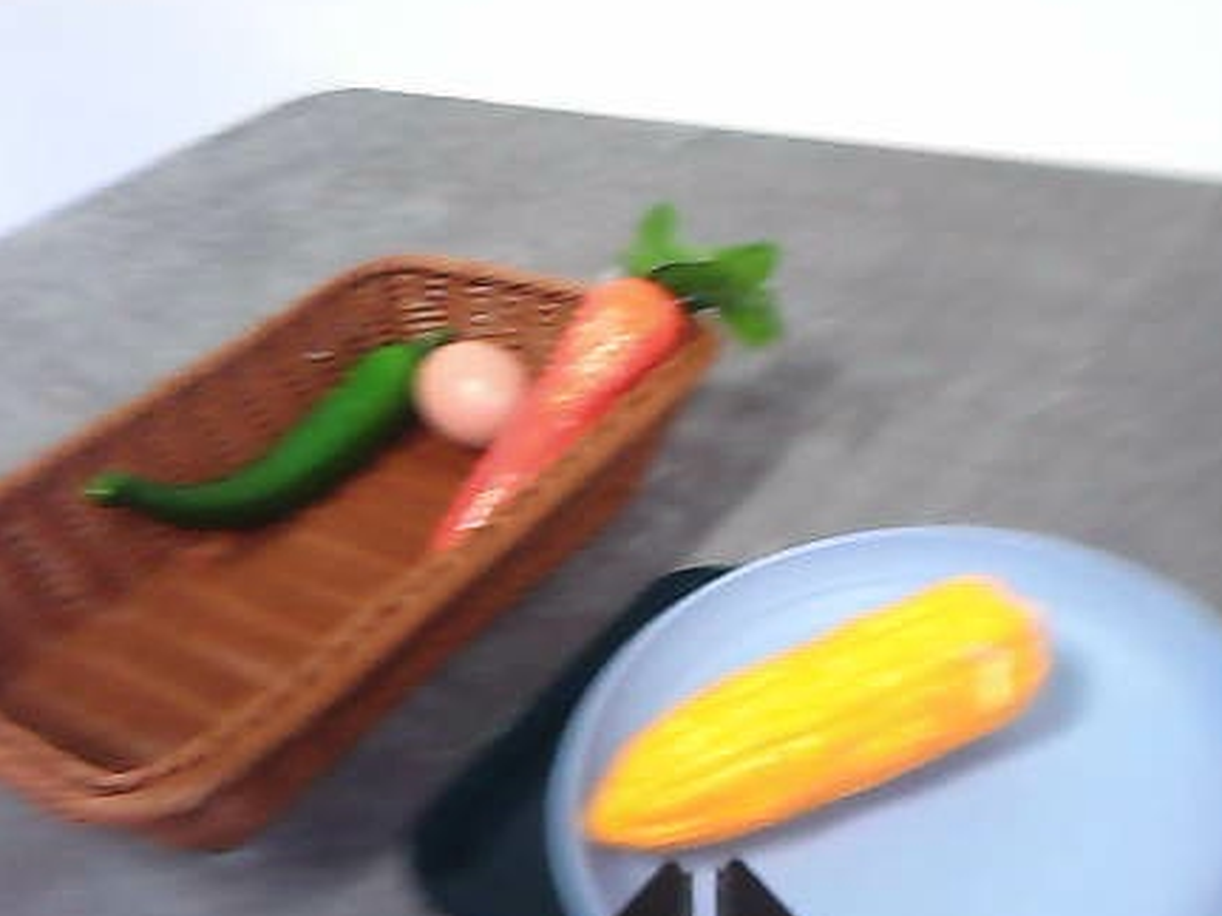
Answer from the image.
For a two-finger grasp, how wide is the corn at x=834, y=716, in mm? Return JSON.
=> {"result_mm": 42}
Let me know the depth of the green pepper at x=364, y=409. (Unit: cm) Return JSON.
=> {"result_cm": 52.8}
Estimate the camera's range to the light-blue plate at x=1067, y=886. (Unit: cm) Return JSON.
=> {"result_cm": 34.2}
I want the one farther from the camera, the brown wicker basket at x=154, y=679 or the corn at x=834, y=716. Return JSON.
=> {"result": "brown wicker basket"}
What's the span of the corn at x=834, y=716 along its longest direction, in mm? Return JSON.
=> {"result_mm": 138}
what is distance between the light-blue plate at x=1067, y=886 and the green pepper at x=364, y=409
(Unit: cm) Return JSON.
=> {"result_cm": 33.8}
